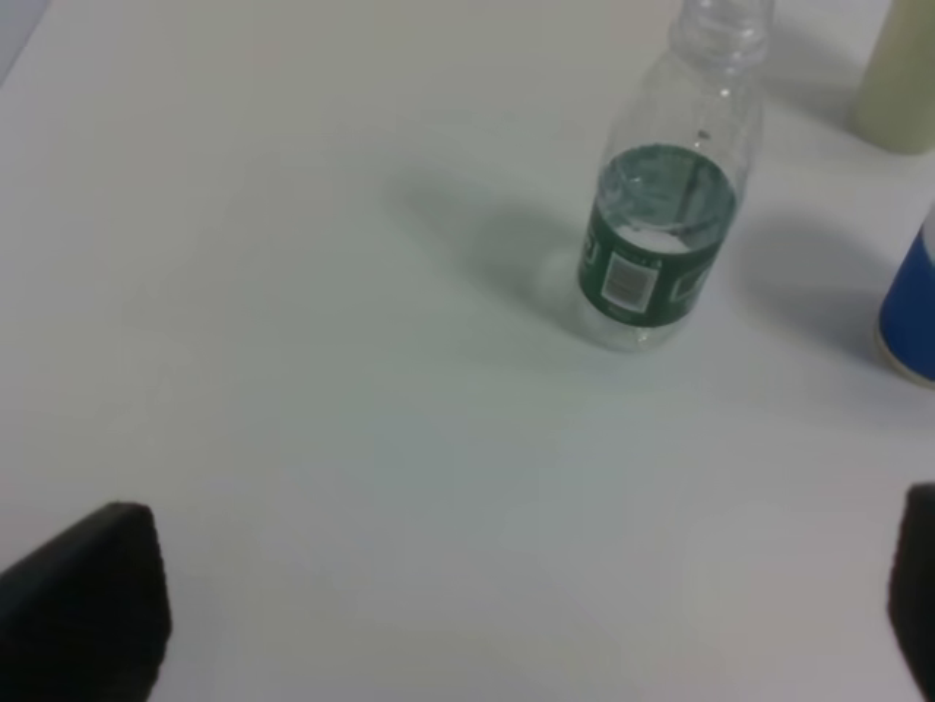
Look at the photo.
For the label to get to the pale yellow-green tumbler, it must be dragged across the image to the right.
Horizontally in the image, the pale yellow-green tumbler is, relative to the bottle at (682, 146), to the right.
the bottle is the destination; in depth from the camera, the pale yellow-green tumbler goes closer
